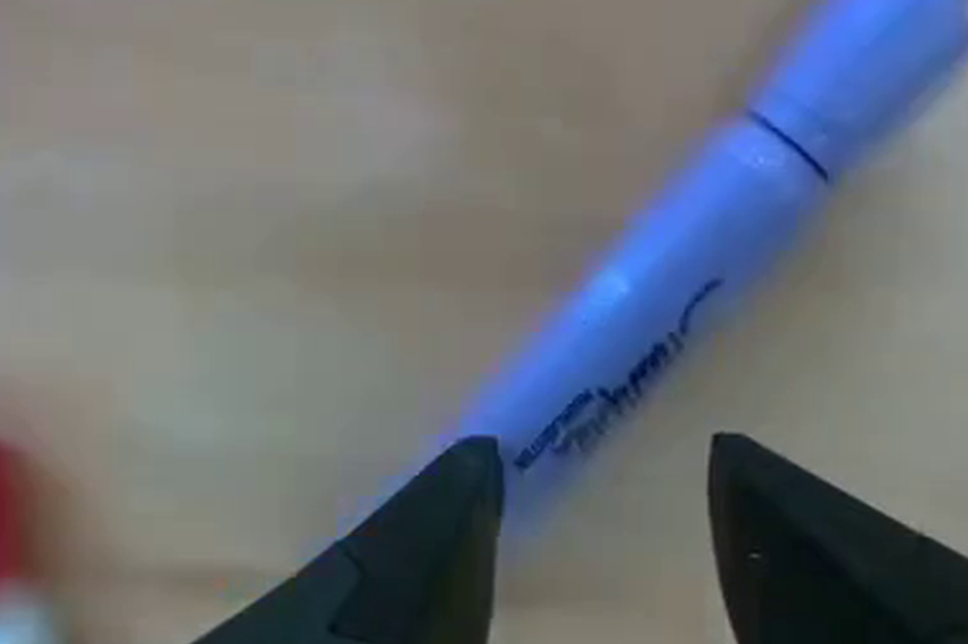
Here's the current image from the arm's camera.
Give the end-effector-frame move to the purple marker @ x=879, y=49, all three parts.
Right 29 mm; up 53 mm; forward 5 mm
